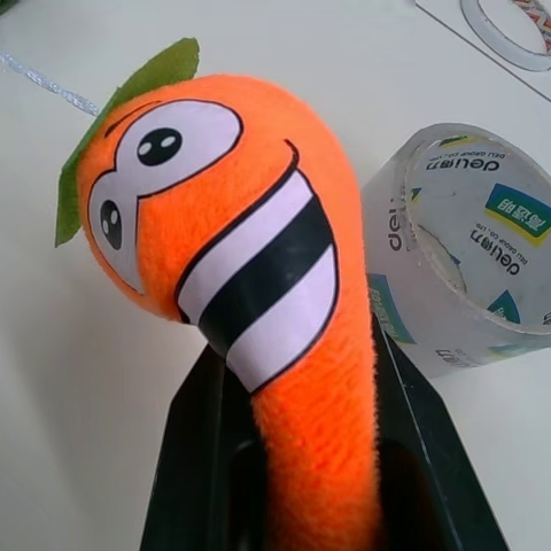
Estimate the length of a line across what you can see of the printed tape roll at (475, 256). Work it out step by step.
Physical size ≈ 8.4 cm
Edges: (440, 125), (503, 358)
Apparent size = √((503 - 440)² + (358 - 125)²) = 241 px
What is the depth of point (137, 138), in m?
0.073
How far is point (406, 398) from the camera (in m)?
0.066
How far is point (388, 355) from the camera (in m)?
0.074
